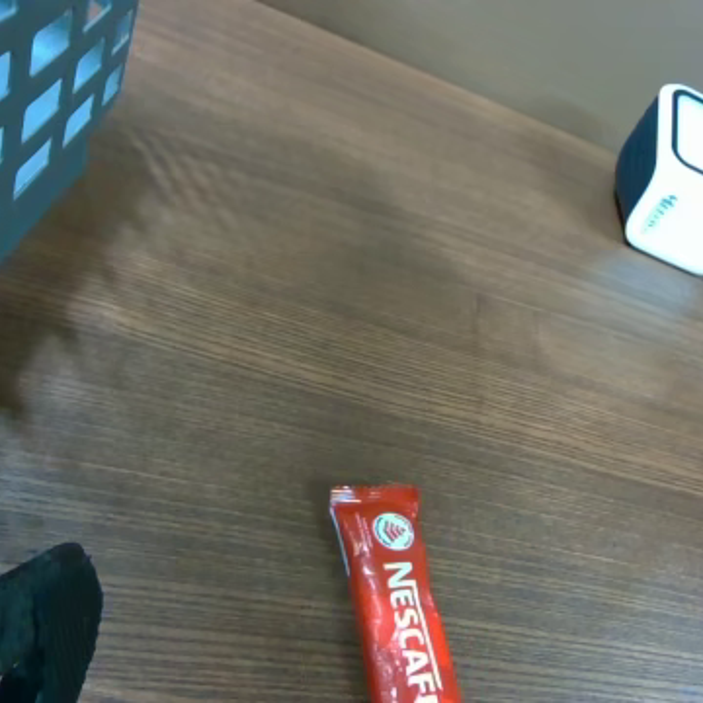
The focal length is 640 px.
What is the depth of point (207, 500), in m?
0.21
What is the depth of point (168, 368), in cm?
24.2
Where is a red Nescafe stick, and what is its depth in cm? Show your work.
Pixel: (411, 672)
Opposite edges: (356, 603), (429, 587)
Span in the image = √((429 − 356)² + (603 − 587)²) = 75 px
Real span ≈ 2.4 cm
Distance from the camera = focal length × real span ÷ span in the image = 640 × 2.4 ÷ 75 = 20.5 cm
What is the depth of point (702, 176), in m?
0.45
